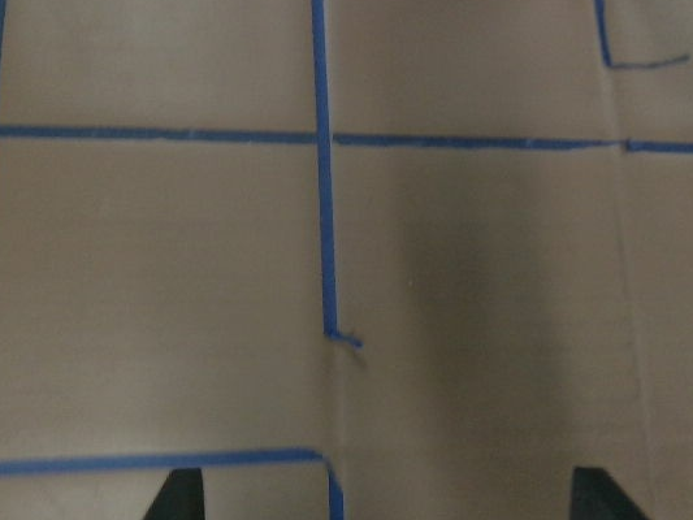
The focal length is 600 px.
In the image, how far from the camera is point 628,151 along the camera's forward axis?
19.64 inches

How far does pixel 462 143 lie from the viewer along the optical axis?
47.8cm

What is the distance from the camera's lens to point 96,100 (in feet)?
1.453

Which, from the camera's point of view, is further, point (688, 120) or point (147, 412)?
point (688, 120)

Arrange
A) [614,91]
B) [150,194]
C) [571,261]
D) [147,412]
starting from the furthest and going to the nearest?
[614,91]
[571,261]
[150,194]
[147,412]

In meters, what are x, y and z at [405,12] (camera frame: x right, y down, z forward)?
(0.048, -0.202, 0.494)

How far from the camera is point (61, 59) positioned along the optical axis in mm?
445

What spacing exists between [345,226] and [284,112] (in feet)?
0.329

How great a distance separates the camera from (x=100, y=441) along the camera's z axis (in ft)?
1.313

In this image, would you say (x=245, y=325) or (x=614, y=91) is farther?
(x=614, y=91)

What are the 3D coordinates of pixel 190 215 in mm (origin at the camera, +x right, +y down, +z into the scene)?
(-113, -32, 437)

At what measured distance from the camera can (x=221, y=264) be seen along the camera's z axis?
43.3cm

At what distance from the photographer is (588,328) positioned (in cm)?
46.4

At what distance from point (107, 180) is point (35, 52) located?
0.366ft

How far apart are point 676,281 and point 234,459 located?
368 mm

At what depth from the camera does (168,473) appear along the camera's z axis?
40.2cm

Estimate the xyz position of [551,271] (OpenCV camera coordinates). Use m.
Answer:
(0.159, 0.009, 0.468)

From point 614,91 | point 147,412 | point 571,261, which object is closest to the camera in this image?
point 147,412

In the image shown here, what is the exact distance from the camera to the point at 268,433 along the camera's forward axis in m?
0.416

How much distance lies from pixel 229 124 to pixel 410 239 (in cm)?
16.2

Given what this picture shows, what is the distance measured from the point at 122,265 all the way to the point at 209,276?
0.060m

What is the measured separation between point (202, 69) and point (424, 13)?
0.187 meters

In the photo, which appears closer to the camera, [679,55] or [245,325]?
[245,325]
